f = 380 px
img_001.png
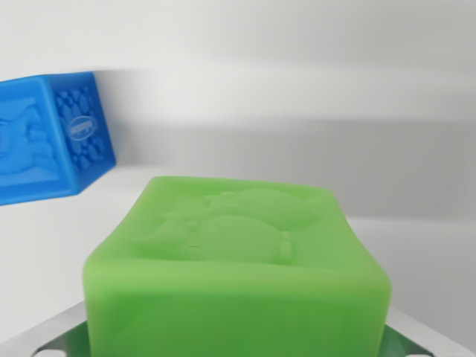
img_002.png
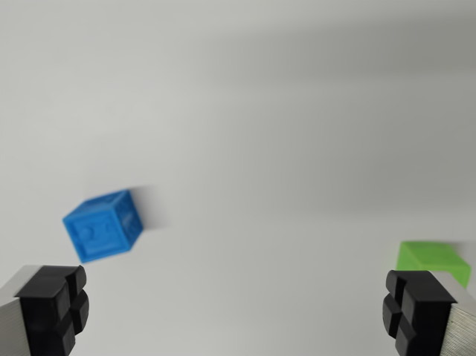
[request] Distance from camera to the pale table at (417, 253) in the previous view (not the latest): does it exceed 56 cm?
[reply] No.
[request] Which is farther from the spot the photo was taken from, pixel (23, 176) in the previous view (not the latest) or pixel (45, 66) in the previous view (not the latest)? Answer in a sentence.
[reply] Seen from the camera, of pixel (23, 176) in the previous view (not the latest) and pixel (45, 66) in the previous view (not the latest) the further one is pixel (45, 66) in the previous view (not the latest).
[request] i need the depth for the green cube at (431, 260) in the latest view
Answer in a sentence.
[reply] The distance from the camera to the green cube at (431, 260) in the latest view comes out to 39.1 cm.
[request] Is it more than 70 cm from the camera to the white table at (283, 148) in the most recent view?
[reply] No.
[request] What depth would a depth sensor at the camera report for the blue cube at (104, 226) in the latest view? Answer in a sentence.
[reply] The distance from the camera to the blue cube at (104, 226) in the latest view comes out to 38.7 cm.
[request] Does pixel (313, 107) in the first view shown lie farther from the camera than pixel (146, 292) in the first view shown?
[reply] Yes.
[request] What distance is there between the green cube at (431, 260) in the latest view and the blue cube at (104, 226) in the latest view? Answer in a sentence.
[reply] The blue cube at (104, 226) in the latest view lies at a distance from the green cube at (431, 260) in the latest view of about 33.8 cm.
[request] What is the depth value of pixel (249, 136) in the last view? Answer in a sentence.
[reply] Measured from the camera, pixel (249, 136) in the last view is 40.5 cm away.
